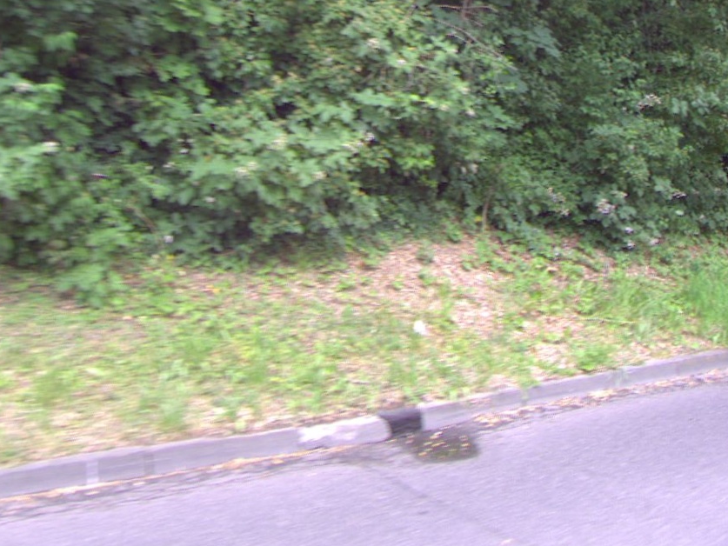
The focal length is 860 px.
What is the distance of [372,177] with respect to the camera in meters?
8.83

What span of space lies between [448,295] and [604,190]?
3.24m

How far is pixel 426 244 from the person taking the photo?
8.88 m

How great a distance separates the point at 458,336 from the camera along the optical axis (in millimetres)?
7049

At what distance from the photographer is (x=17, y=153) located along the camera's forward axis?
5.22 m

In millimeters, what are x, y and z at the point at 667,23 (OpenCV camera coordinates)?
(3813, -3080, 11361)

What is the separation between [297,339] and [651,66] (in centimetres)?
765

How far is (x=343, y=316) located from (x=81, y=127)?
8.17 ft

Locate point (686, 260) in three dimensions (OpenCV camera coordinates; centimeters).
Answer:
(369, -17, 1070)

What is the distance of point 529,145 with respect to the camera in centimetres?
1073

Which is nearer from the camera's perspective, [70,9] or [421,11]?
[70,9]

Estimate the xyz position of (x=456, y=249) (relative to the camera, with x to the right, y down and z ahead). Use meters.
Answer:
(0.91, -0.24, 9.05)

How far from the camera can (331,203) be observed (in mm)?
8450

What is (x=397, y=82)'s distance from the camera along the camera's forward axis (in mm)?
8008

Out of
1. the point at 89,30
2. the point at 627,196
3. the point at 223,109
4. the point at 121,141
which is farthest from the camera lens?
the point at 627,196

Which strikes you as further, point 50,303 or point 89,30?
point 89,30

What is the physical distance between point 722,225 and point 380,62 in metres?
7.65

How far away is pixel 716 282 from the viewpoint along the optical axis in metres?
9.78

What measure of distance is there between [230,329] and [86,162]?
1795 mm

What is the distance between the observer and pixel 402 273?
8103 mm

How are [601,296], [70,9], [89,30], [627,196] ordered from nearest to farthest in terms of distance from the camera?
[70,9] < [89,30] < [601,296] < [627,196]

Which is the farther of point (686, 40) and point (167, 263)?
point (686, 40)

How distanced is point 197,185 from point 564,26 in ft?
21.0
